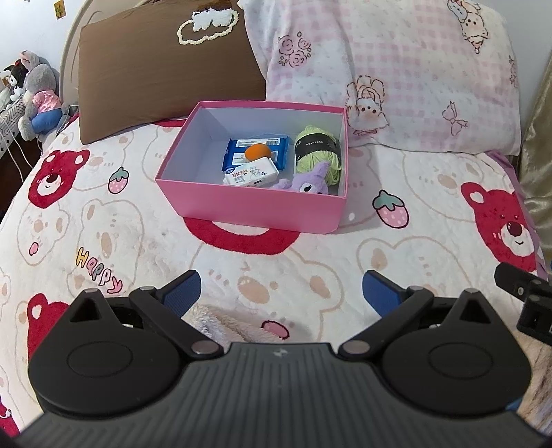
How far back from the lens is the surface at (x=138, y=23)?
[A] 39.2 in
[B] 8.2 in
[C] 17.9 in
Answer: C
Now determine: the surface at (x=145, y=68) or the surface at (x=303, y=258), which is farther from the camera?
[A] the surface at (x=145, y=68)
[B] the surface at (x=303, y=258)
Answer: A
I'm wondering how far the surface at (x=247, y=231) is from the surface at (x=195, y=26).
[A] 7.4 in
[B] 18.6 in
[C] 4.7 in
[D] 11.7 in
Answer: B
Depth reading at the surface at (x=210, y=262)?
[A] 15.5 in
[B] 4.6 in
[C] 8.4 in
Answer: A
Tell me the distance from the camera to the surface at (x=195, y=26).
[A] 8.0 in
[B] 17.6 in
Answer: B
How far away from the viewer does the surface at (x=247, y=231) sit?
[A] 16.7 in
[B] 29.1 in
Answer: A
